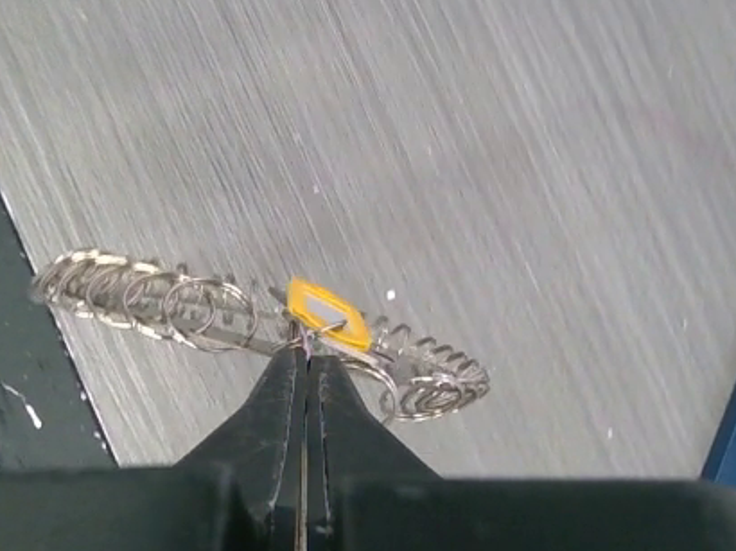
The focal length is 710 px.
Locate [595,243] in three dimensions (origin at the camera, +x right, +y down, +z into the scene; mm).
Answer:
(149, -21, 473)

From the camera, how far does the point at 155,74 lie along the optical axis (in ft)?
1.36

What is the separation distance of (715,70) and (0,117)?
46.9 centimetres

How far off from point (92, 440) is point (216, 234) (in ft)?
0.46

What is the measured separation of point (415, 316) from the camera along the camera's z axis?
0.44m

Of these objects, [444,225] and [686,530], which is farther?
[444,225]

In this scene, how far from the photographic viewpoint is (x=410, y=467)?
0.09 metres

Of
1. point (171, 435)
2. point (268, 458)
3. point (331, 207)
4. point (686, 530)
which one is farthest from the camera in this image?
point (331, 207)

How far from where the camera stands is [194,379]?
16.06 inches

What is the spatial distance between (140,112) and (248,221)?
9.1cm

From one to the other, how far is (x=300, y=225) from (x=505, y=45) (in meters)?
0.18

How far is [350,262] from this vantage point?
0.43 metres

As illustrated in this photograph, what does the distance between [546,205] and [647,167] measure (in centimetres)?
7.9

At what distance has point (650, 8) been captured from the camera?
49.4 centimetres

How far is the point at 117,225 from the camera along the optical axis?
403mm

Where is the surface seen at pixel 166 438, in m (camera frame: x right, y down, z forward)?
(-0.118, 0.095, 0.402)

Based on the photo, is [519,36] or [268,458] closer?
[268,458]

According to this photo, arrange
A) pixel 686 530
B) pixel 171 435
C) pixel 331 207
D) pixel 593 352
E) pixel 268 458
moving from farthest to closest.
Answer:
pixel 593 352, pixel 331 207, pixel 171 435, pixel 268 458, pixel 686 530

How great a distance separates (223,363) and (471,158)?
20.2 centimetres

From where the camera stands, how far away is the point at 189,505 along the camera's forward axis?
38 mm

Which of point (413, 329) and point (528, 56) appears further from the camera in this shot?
point (528, 56)

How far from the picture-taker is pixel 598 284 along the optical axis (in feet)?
1.55

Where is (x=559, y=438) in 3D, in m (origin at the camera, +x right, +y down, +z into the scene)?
(0.122, 0.105, 0.458)
